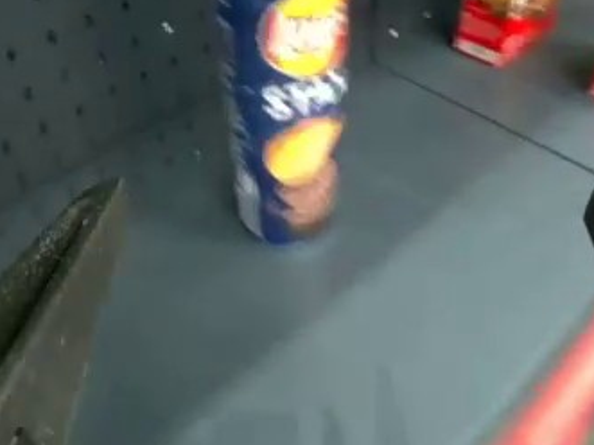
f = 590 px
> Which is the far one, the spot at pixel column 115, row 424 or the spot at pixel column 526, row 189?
spot at pixel column 526, row 189
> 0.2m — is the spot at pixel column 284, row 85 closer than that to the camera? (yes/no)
no
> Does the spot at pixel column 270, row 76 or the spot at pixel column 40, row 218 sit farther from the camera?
spot at pixel column 40, row 218
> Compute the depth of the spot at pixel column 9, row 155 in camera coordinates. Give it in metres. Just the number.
0.338
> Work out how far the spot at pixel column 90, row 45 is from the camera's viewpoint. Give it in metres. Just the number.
0.335
